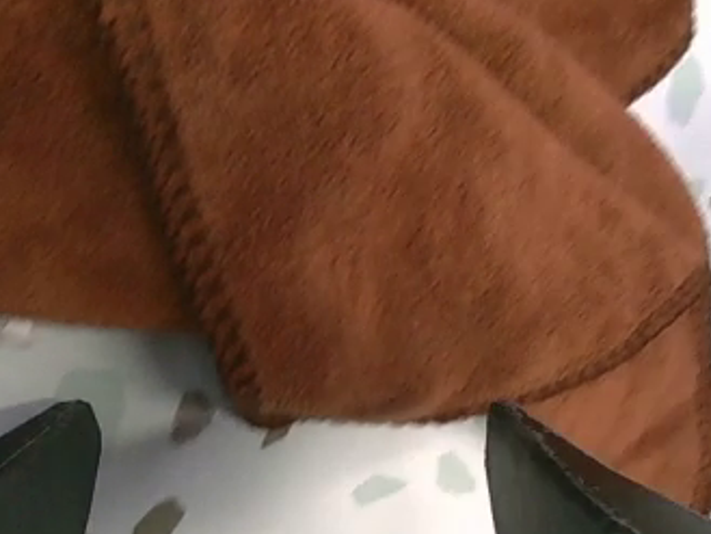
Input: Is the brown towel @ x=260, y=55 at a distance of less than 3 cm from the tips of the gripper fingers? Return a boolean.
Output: false
